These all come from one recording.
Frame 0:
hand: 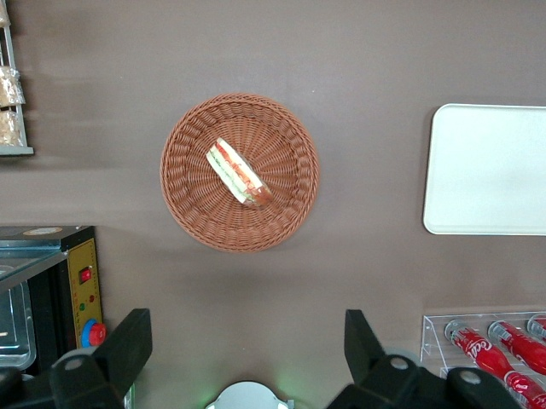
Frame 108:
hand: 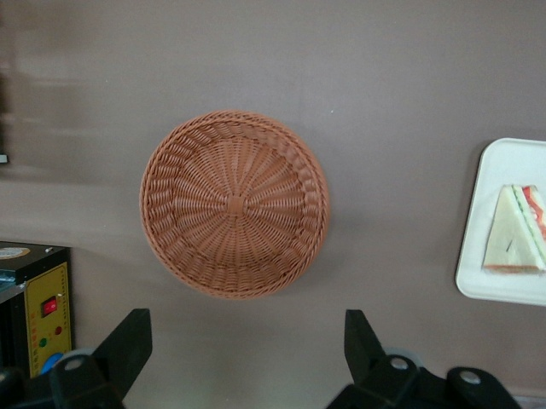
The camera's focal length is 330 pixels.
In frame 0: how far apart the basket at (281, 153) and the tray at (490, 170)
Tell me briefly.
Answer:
Roughly 43.3 centimetres in a straight line.
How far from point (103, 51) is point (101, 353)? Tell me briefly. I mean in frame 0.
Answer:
roughly 66.8 centimetres
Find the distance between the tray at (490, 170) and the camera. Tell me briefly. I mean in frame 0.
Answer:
Estimated at 68.0 centimetres.
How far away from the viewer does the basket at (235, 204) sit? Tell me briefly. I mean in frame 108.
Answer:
Around 54.7 centimetres.
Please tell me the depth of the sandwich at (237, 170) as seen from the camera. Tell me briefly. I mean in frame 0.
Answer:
Estimated at 56.3 centimetres.
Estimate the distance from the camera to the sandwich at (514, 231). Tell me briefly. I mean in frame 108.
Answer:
Roughly 53.8 centimetres from the viewpoint.
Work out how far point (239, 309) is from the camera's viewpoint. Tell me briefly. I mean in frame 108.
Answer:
Approximately 59.5 centimetres.
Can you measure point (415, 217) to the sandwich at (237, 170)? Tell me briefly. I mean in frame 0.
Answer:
Just about 39.1 centimetres.
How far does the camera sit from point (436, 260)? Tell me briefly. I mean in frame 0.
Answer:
Looks like 71.0 centimetres.
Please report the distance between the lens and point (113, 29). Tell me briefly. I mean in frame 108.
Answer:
52.1 centimetres from the camera.
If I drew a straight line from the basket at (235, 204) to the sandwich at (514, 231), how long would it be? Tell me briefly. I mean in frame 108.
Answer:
Somewhere around 45.9 centimetres.
